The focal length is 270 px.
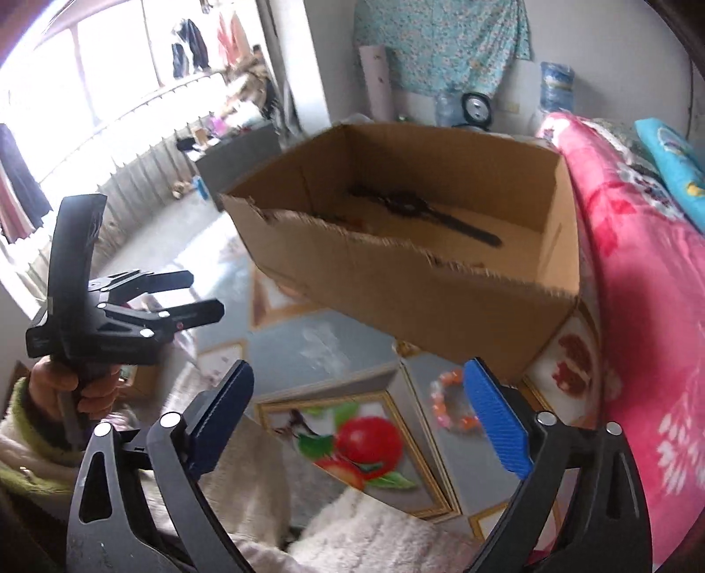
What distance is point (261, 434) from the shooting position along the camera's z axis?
191mm

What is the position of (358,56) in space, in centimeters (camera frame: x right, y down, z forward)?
(-0.2, -184.1, 154.8)

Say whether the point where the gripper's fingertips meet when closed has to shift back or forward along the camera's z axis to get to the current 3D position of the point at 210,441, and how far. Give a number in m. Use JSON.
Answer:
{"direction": "back", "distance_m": 0.065}

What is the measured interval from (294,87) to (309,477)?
6.891 feet

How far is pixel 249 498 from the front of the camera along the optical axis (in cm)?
15.3

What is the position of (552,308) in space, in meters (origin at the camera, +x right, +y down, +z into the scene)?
(0.103, 0.010, 0.116)

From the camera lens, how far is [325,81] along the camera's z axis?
1423 millimetres

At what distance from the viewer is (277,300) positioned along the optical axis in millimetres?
290

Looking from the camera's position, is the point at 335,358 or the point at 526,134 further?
the point at 526,134

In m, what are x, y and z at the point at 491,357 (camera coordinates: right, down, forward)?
(0.098, 0.049, 0.177)

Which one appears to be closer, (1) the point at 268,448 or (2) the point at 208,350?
(1) the point at 268,448

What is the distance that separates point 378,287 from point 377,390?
3.36 inches

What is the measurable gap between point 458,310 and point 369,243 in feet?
0.226

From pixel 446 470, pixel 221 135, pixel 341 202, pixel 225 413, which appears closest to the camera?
pixel 225 413

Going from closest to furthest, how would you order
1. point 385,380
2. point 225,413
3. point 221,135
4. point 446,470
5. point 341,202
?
point 225,413 → point 446,470 → point 385,380 → point 341,202 → point 221,135

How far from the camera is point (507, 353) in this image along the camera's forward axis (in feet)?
0.536

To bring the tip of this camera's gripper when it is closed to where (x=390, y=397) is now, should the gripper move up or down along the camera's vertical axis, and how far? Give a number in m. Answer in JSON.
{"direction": "down", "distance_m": 0.049}

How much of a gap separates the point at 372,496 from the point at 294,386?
114mm

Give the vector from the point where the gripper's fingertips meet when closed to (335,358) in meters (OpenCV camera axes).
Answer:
(-0.022, 0.024, 0.106)

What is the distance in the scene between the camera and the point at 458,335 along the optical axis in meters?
0.180

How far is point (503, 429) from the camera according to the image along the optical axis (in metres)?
0.069

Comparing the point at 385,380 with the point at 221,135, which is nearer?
the point at 385,380

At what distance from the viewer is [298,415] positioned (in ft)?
0.669

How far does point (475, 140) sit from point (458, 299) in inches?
9.32

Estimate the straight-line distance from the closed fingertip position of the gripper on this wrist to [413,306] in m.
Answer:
0.072

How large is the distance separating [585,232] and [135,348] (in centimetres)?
49.0

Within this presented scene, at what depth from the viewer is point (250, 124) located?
1.402 m
